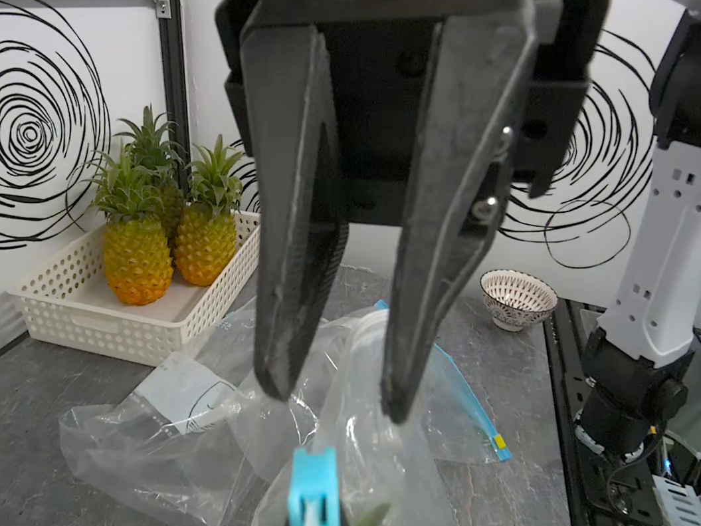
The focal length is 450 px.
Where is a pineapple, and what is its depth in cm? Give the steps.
Position in the image: (205, 233)
Endpoints: (200, 285), (220, 138)
Apparent size = √((220 - 200)² + (285 - 138)²) = 148 px
Actual size ≈ 22.5 cm
Depth = focal length × actual size / apparent size = 450 × 22.5 / 148 = 68.4 cm
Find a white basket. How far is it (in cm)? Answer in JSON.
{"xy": [63, 307], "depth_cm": 56.3}
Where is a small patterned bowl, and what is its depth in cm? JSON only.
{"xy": [519, 313], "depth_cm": 64.8}
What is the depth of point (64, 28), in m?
0.633
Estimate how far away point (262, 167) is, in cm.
10.3
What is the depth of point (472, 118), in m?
0.094
